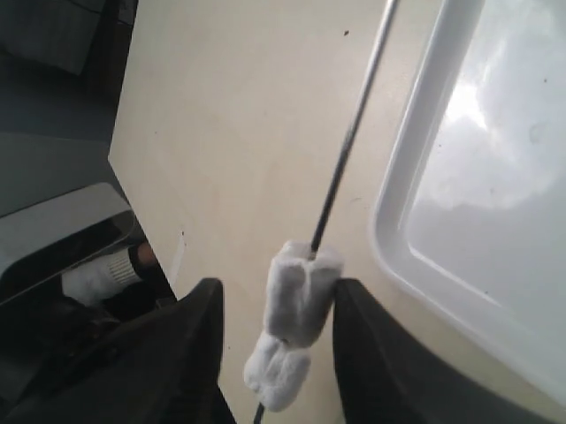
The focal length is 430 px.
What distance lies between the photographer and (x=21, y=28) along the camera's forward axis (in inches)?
59.68

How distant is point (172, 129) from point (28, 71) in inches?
57.19

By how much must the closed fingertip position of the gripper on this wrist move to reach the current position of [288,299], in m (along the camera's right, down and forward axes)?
(0.003, -0.002, 0.002)

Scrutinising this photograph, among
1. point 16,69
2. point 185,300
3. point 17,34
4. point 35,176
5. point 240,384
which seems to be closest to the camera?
point 185,300

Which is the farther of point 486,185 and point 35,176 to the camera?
point 35,176

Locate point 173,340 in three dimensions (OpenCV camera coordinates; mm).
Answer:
(-21, 28, 84)

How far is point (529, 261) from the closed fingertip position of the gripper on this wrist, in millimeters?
121

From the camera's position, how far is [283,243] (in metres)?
0.334

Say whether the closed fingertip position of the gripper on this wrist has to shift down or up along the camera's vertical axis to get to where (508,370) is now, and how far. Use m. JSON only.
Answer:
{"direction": "down", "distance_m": 0.044}

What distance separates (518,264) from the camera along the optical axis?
18.6 centimetres

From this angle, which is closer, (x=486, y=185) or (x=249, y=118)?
(x=486, y=185)

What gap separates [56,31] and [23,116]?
1.127 ft

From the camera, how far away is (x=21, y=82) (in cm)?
159.8

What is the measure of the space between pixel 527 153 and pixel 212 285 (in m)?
0.150

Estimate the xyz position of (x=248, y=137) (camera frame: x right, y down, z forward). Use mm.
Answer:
(-30, -51, 391)

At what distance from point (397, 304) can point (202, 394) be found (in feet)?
0.549

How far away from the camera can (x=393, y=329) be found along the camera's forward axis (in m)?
0.090

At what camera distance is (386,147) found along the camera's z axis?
0.837ft

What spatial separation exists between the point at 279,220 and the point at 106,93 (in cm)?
160.9

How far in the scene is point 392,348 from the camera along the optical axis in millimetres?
82

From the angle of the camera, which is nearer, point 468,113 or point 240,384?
point 468,113

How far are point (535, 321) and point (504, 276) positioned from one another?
0.068 ft

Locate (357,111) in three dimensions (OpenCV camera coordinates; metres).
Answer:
(0.048, -0.052, 0.278)

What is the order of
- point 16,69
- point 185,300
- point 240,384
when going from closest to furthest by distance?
point 185,300 → point 240,384 → point 16,69

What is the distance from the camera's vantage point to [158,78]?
0.606 meters

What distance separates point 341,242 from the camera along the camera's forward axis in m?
0.280

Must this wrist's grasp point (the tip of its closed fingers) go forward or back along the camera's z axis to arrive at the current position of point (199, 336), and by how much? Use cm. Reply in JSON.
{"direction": "back", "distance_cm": 3.2}
